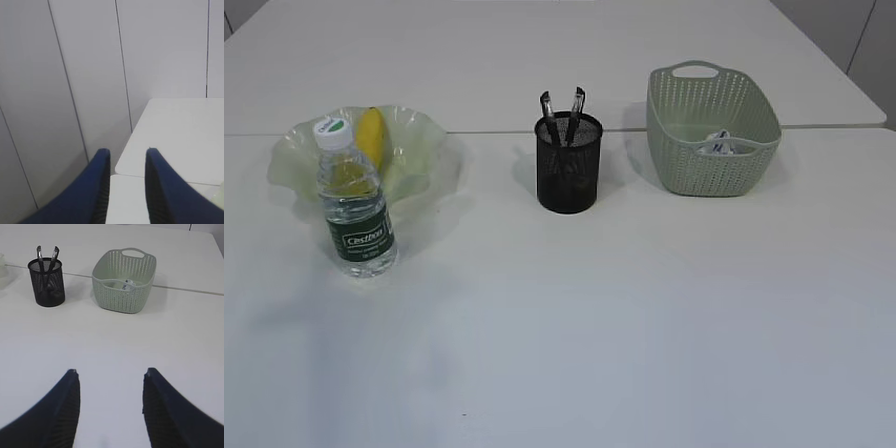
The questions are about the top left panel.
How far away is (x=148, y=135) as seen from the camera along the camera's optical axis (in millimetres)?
875

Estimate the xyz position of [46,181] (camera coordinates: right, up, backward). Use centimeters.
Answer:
(-34.9, -36.9, -125.6)

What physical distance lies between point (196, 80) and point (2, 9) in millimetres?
889

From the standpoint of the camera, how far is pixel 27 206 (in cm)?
117.4

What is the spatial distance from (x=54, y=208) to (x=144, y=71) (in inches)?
43.81

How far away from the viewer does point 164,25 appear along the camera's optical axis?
1007 millimetres

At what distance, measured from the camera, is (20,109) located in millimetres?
1060

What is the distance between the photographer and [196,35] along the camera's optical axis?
0.985m

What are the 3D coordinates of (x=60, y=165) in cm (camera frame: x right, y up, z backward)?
(-29.2, -30.6, -133.6)

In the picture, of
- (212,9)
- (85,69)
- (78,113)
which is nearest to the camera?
(212,9)

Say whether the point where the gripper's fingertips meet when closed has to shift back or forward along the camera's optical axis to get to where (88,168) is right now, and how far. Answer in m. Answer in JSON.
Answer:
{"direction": "back", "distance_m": 0.025}

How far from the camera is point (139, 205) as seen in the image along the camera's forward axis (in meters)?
0.580

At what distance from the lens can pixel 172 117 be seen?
979 millimetres

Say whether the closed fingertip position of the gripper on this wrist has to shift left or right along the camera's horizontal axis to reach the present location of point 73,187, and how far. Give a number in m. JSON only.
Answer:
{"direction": "left", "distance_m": 0.022}

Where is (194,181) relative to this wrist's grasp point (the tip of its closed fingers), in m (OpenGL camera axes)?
(0.217, -0.161, -0.501)

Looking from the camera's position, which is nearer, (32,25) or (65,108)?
(32,25)

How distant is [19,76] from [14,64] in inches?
2.18

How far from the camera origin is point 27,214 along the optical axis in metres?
1.181

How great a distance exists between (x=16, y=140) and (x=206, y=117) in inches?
32.88

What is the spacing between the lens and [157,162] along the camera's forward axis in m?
0.099

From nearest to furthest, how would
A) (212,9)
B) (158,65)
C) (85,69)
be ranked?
(212,9), (158,65), (85,69)

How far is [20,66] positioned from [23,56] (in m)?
0.049

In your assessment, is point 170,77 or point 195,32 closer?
point 195,32

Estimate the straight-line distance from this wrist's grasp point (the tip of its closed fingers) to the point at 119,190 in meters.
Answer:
0.551

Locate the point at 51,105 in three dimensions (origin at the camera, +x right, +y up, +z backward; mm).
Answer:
(-312, 33, -1216)

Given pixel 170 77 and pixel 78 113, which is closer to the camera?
pixel 170 77

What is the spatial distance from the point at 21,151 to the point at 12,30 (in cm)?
53.5
